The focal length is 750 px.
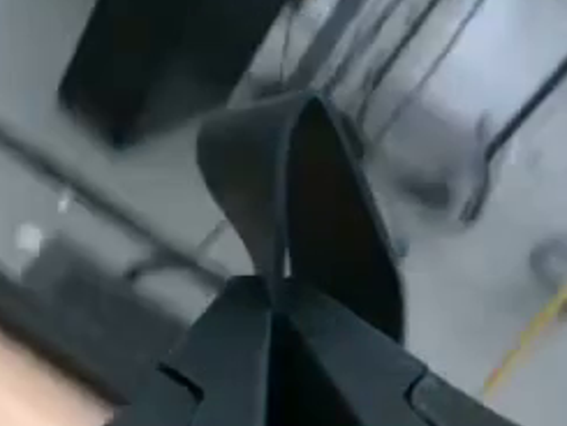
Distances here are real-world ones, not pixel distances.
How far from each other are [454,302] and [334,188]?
219.2cm

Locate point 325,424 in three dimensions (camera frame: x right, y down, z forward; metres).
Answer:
(0.004, 0.021, 0.077)

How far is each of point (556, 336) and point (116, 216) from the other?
1.447 meters

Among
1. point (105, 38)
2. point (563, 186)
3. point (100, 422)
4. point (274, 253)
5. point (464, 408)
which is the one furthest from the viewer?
point (563, 186)

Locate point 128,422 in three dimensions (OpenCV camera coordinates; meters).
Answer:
(-0.014, 0.018, 0.065)

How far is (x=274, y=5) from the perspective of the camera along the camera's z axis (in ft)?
6.983

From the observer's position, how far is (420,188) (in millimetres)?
2644

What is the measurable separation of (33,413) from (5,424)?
1.4 centimetres

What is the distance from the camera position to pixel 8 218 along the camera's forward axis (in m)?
1.539

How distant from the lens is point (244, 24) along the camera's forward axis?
6.625ft

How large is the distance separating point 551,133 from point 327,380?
3.538 metres

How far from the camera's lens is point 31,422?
1.066 feet

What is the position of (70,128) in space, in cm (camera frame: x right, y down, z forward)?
(-54.7, -21.6, 186.1)

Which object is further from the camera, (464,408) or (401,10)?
(401,10)

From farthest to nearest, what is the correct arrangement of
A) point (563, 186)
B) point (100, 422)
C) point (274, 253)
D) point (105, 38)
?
point (563, 186) → point (105, 38) → point (100, 422) → point (274, 253)

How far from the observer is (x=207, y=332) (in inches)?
3.36

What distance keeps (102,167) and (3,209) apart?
326 mm

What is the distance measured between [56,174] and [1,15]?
63.8cm

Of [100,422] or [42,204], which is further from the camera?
[42,204]

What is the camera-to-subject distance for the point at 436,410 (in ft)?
0.228

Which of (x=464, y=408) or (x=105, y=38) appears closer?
(x=464, y=408)

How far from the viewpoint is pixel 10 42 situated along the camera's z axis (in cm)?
197.9

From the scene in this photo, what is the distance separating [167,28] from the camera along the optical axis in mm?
1703
